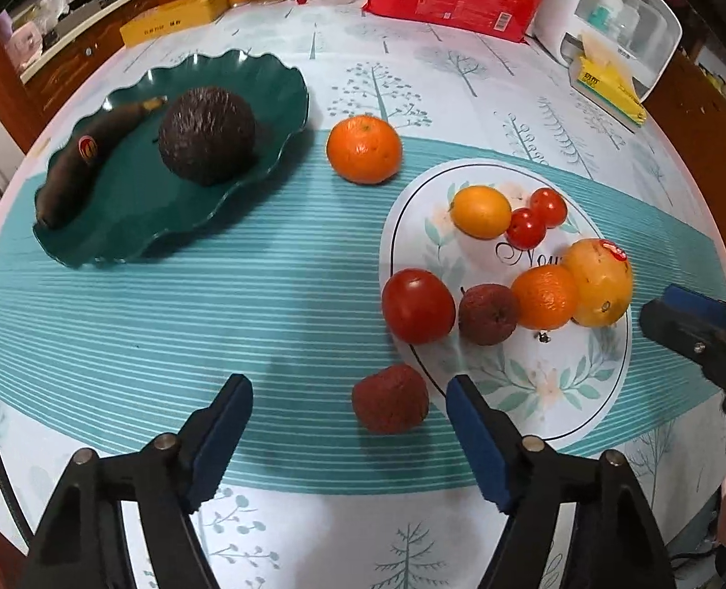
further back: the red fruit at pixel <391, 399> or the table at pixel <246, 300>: The table.
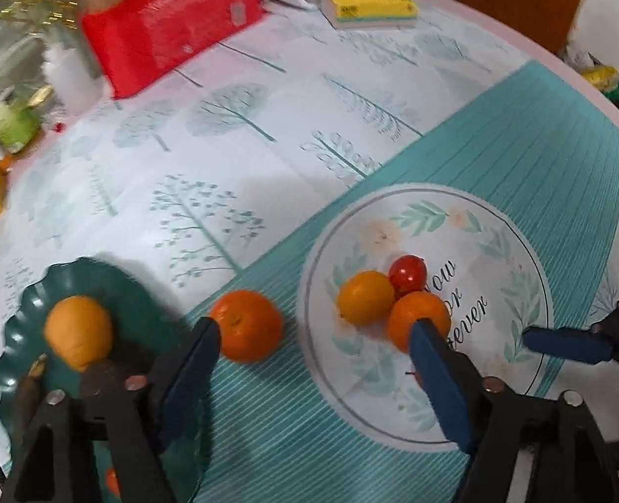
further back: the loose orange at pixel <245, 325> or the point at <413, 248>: The point at <413, 248>.
